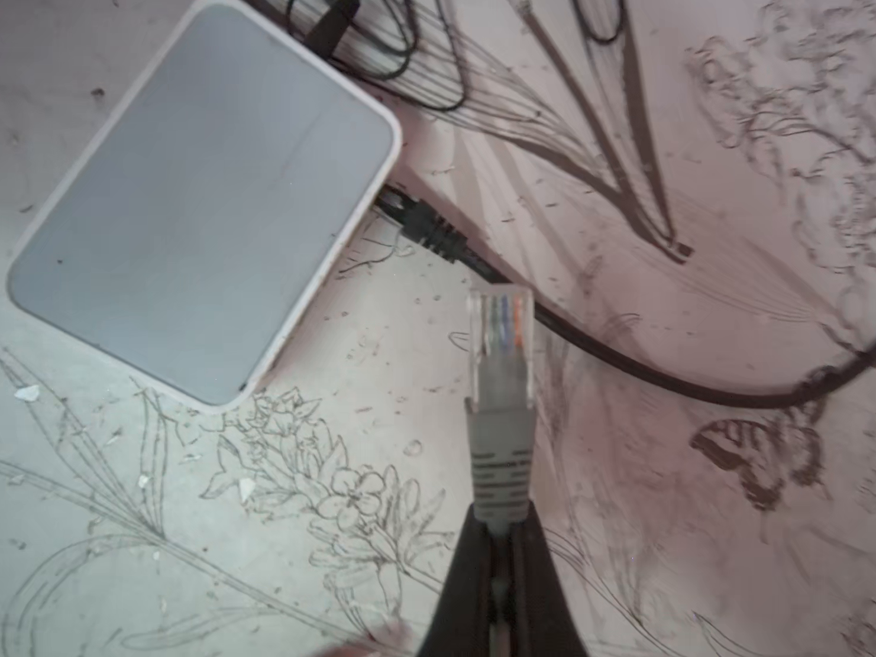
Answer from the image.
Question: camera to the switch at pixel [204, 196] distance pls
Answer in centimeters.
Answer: 12 cm

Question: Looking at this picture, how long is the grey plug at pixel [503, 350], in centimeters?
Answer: 5 cm

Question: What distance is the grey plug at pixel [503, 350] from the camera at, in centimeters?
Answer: 8 cm

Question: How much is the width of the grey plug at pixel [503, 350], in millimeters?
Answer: 13 mm

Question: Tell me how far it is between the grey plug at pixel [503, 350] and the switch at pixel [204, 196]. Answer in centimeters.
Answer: 10 cm

